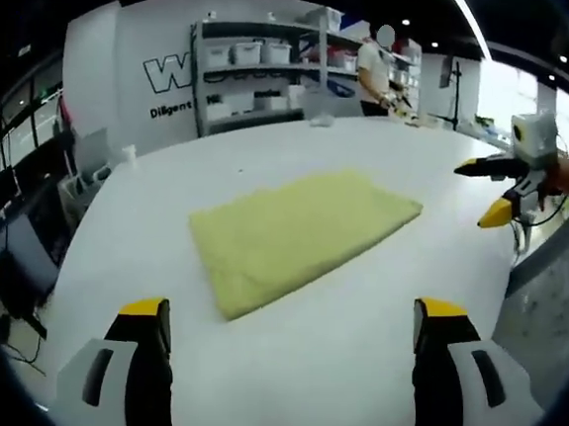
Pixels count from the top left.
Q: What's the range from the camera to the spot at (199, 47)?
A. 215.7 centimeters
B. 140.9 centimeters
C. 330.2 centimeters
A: B.
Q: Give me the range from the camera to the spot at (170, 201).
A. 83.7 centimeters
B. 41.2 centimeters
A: B.
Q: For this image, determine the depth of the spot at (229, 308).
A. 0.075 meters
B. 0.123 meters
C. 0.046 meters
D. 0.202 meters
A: D.
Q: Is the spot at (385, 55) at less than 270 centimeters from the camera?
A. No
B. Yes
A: B.
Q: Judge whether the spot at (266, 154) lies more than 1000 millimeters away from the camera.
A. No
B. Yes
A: A.
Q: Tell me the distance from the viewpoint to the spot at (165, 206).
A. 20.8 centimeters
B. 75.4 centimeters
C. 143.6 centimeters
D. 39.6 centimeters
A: D.
